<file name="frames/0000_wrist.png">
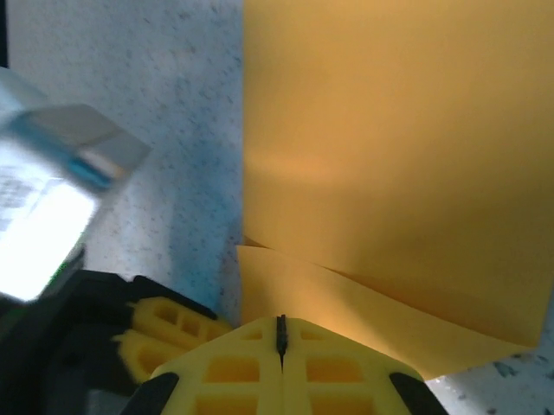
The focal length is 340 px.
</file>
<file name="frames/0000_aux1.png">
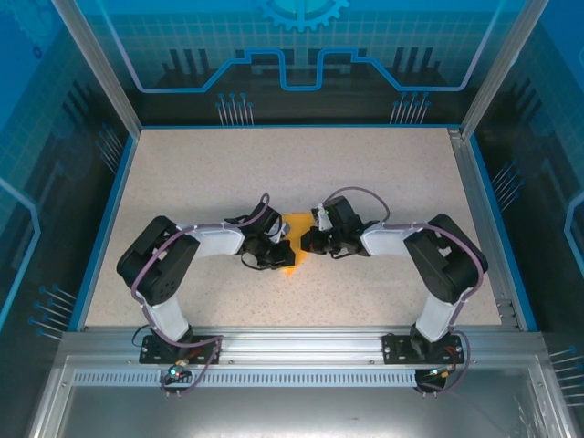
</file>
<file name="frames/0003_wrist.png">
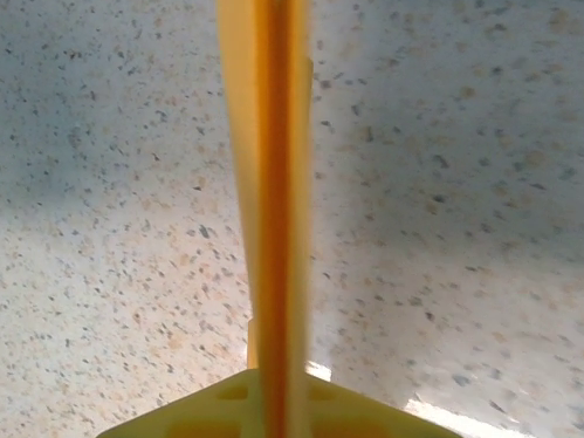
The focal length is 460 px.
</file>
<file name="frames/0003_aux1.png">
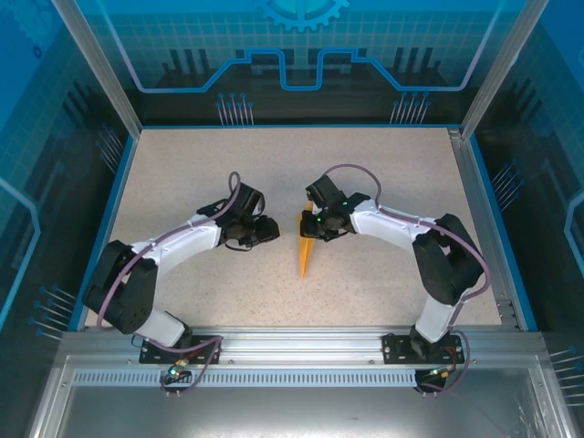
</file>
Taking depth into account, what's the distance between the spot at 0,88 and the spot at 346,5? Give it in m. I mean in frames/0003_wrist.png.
0.162 metres
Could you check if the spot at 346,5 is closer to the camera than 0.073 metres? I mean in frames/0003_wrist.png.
no
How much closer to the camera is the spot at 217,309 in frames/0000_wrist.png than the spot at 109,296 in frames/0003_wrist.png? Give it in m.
0.032 metres
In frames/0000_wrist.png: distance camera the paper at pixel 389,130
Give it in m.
0.095 metres
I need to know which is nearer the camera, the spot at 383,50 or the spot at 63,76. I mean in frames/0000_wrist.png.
the spot at 383,50
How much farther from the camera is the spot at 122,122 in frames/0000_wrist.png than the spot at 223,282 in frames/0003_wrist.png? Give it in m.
0.052 metres
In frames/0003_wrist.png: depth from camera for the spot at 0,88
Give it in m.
0.201 metres
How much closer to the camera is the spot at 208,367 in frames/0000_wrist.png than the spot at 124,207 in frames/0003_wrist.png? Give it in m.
0.114 metres
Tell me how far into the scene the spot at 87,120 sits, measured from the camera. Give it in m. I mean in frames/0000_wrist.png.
0.088 metres
